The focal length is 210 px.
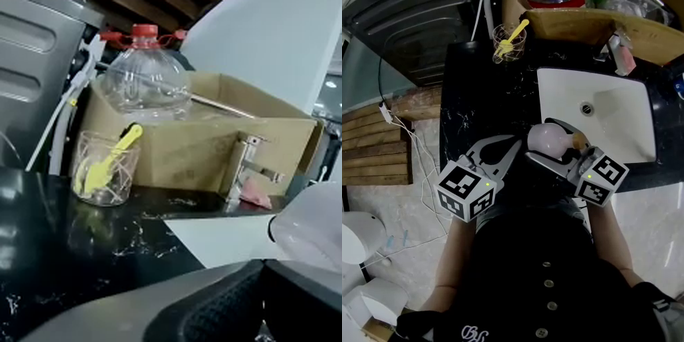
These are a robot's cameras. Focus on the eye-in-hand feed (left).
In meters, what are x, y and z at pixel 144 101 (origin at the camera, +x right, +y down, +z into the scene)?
(-0.070, -0.168, 0.526)

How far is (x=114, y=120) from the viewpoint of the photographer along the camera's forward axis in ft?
1.478

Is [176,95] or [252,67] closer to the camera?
[176,95]

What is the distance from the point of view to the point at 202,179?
0.528 m

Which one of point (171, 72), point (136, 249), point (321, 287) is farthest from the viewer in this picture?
point (171, 72)

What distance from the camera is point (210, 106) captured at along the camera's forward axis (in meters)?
0.755

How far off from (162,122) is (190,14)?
2069 mm

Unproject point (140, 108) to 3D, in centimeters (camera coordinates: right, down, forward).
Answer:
(-7.9, -15.0, 52.7)

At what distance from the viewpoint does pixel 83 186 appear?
321 mm

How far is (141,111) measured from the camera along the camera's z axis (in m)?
0.529

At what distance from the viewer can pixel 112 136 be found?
1.481 feet

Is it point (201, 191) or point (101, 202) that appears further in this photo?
point (201, 191)

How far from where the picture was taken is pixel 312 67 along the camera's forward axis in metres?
0.895

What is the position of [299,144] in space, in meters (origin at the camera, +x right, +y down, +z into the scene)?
(0.412, -0.085, 0.588)

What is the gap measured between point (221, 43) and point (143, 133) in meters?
1.628

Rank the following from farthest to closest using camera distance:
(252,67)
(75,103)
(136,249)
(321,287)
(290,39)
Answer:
(252,67), (290,39), (75,103), (136,249), (321,287)

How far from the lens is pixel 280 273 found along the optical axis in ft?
0.269

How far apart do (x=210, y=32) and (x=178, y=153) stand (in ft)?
6.041

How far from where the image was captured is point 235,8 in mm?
1518

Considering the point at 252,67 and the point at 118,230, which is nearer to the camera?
the point at 118,230

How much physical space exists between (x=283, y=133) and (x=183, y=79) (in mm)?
329

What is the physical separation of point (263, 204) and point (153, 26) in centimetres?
56.5

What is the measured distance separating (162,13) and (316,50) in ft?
5.953
